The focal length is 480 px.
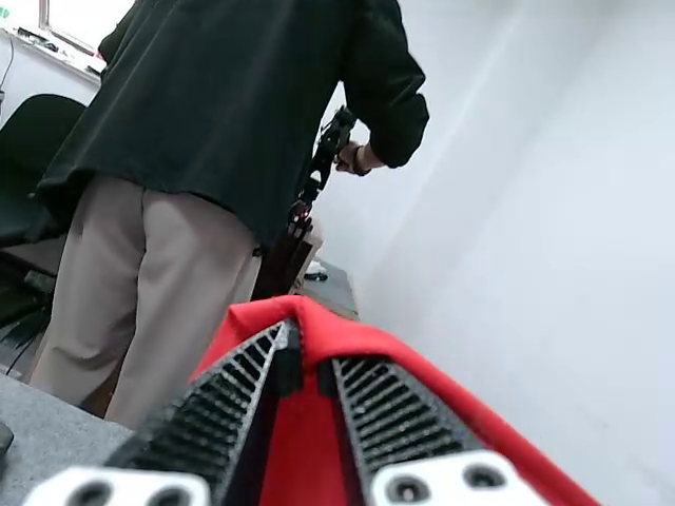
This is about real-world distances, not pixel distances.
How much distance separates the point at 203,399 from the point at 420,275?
4.163 feet

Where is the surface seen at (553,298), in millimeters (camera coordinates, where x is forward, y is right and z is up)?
(910, 430, -101)

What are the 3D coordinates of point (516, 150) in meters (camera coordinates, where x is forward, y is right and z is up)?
(1.165, 0.462, 0.231)

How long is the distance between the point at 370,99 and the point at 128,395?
62.5 cm

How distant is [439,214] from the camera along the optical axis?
135.0 cm

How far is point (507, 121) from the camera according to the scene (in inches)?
48.29

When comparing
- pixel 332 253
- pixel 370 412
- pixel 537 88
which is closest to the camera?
pixel 370 412

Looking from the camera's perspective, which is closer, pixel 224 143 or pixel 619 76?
pixel 224 143

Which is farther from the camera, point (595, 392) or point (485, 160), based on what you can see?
point (485, 160)

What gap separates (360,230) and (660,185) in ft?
3.056

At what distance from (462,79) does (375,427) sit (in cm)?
149.0

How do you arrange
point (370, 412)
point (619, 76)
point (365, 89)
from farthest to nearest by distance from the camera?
point (619, 76), point (365, 89), point (370, 412)

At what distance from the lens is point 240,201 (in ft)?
2.315

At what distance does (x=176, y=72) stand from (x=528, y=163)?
2.635ft

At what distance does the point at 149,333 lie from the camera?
2.468 ft

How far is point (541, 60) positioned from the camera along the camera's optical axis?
1189 millimetres

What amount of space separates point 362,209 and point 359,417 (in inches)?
60.58

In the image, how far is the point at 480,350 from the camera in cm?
103.8

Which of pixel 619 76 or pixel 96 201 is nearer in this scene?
pixel 96 201

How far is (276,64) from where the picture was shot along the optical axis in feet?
2.278

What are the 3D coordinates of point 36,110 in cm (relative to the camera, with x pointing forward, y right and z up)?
(183.9, -110.3, 51.7)

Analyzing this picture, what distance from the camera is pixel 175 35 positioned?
26.74 inches

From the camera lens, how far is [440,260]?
50.28 inches
